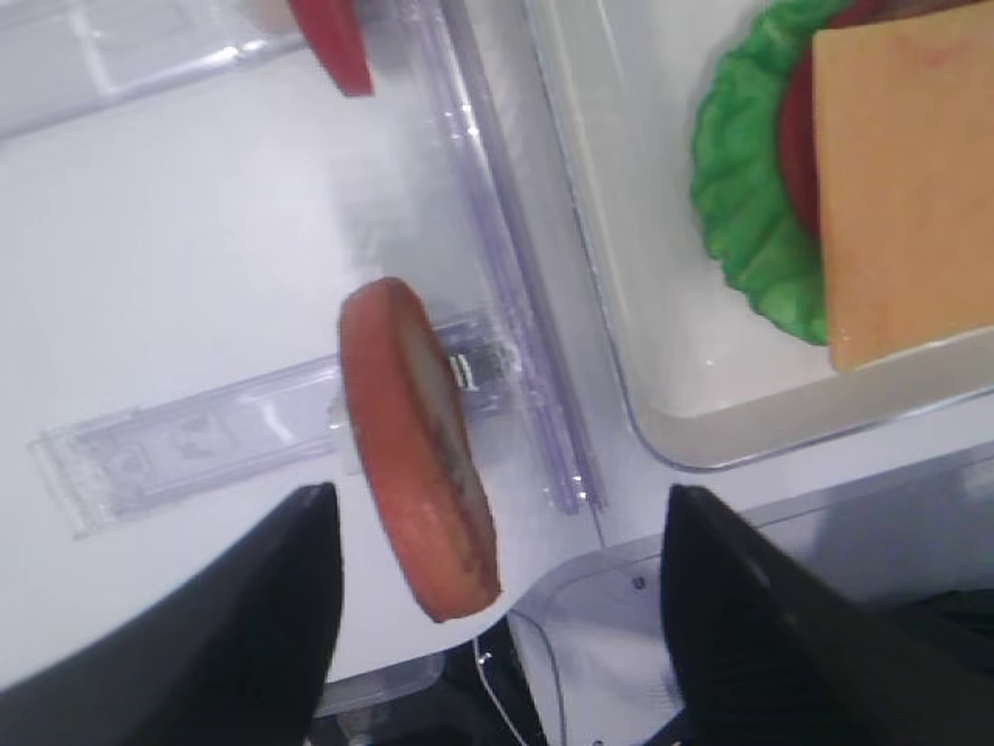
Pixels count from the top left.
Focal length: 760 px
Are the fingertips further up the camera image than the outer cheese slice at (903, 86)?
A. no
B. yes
A.
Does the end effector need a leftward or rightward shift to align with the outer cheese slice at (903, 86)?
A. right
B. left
A.
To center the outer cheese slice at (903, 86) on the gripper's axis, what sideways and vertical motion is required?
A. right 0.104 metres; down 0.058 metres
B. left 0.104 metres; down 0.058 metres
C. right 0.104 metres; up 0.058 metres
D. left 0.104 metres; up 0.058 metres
C.
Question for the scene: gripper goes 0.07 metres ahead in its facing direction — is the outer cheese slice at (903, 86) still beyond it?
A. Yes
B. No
A.
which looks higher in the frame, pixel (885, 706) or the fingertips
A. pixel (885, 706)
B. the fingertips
B.
